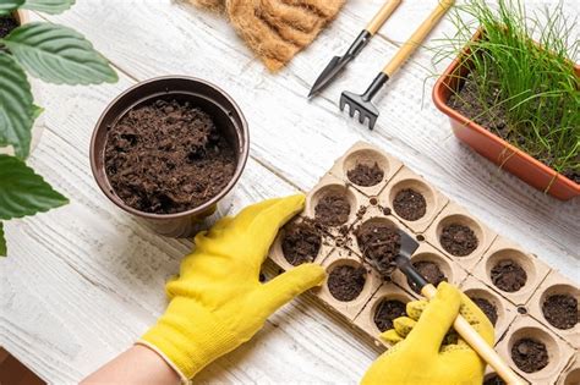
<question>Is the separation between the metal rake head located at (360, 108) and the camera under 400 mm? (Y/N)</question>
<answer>N.</answer>
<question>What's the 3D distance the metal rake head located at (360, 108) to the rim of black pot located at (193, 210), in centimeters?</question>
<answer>20.0 cm.</answer>
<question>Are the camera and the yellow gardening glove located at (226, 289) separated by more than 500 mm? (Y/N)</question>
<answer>Y.</answer>
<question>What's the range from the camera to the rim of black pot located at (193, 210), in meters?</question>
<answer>0.937 m.</answer>
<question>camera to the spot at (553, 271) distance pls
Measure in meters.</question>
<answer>0.965 m.</answer>
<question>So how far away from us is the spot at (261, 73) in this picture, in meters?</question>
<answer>1.079 m.</answer>
